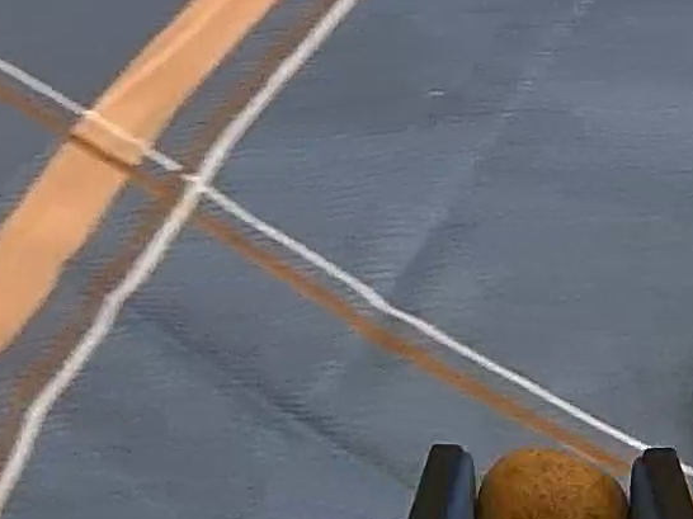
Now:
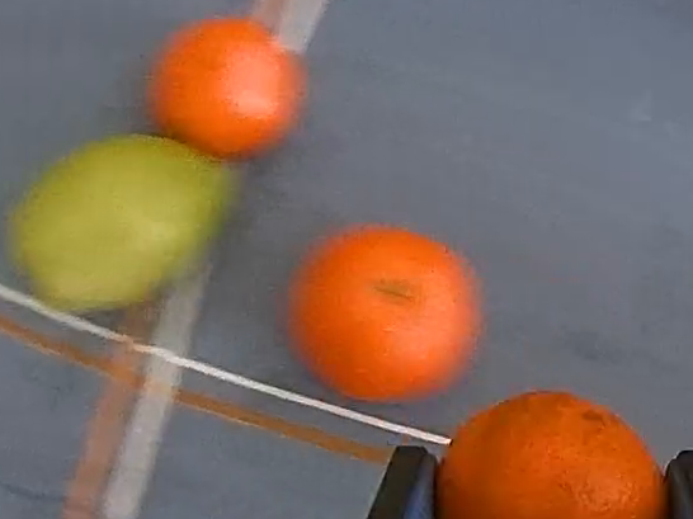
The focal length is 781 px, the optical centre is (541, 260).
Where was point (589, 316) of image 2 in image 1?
out of view
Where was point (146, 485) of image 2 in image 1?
out of view
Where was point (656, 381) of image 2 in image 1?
out of view
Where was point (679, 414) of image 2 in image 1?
out of view
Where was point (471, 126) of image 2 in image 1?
out of view
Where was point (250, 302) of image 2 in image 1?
out of view
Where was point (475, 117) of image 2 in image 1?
out of view
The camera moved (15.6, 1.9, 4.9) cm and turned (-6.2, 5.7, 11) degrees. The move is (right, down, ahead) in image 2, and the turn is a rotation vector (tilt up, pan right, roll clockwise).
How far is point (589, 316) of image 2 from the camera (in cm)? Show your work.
Same point in image 1: out of view, so can't triangulate
Estimated depth ≈ 20.2 cm
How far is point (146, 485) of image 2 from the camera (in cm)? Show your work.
Same point in image 1: out of view, so can't triangulate
Estimated depth ≈ 15.9 cm
